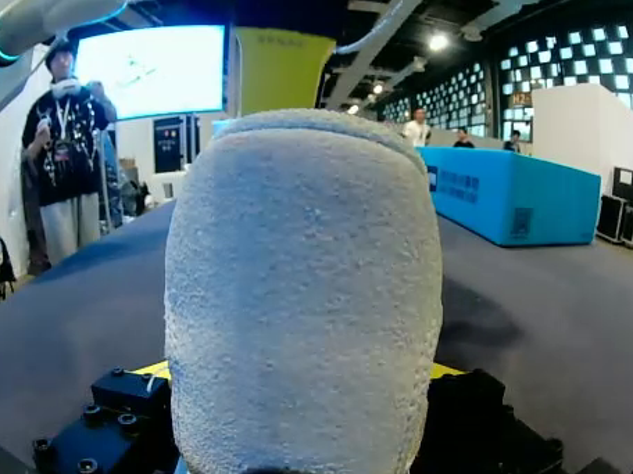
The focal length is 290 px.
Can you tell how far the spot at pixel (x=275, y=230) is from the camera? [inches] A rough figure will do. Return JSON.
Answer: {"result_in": 2}
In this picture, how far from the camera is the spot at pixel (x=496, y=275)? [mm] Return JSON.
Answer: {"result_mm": 284}
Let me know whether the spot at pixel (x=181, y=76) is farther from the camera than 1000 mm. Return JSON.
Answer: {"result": true}
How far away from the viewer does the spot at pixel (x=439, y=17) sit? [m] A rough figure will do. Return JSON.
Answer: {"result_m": 4.34}
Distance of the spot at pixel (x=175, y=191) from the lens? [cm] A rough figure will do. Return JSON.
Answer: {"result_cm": 415}
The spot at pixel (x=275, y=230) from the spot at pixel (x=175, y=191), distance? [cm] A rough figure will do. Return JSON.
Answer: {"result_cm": 469}
